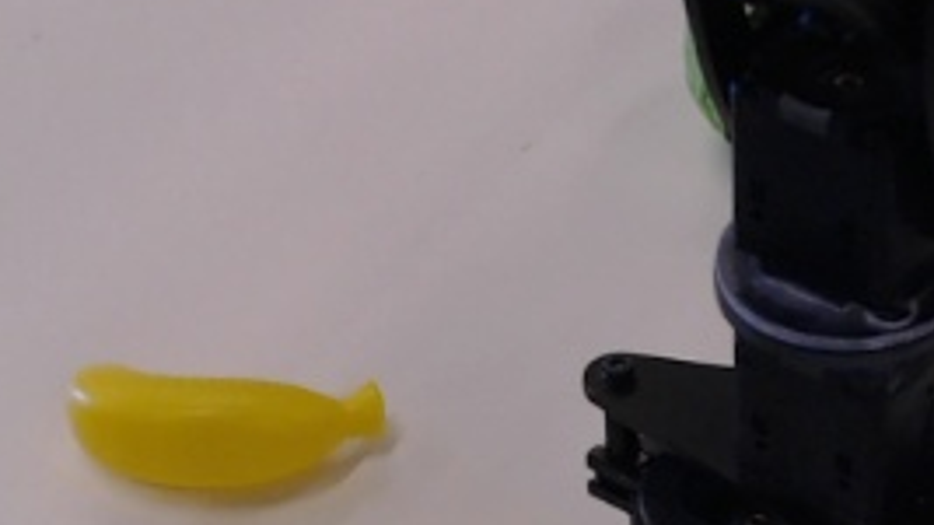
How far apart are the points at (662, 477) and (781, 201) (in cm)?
8.0
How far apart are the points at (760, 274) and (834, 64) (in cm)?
3.6
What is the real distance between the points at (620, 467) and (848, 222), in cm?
9.6
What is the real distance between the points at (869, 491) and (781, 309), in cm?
3.7
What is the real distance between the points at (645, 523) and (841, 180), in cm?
9.4
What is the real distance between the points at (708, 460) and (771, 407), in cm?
2.5
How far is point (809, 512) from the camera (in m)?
0.348
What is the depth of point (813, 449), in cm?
33.9
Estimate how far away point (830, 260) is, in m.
0.312
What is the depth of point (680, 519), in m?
0.372
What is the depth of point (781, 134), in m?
0.305
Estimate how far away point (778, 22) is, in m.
0.321
